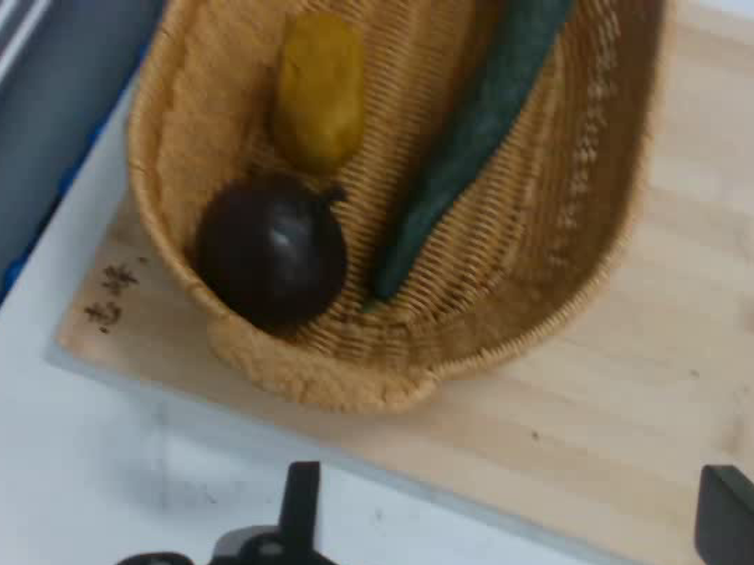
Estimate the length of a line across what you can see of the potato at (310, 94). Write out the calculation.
Actual span ≈ 4.9 cm
Edges: (274, 94), (364, 94)
Apparent span = 364 - 274 = 90 px
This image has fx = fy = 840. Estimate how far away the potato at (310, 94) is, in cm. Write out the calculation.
Depth = focal length × actual span / apparent span = 840 × 4.9 / 90 = 45.7 cm
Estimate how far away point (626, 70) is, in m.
0.477
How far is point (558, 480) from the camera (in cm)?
45.6
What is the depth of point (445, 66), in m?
0.527
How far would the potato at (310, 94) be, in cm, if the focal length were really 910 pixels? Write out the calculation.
Depth = focal length × actual span / apparent span = 910 × 4.9 / 90 = 49.5 cm
